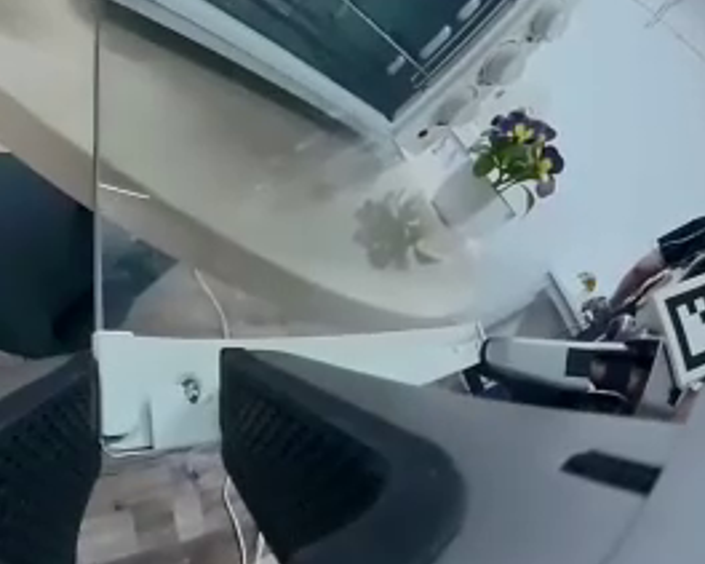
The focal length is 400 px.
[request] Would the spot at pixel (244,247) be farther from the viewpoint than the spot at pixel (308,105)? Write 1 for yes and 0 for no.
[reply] 0
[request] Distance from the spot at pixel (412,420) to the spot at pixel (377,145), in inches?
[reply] 15.8 inches
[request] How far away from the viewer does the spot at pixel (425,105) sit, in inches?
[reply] 15.9 inches
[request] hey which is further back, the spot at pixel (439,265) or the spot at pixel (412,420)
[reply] The spot at pixel (439,265)
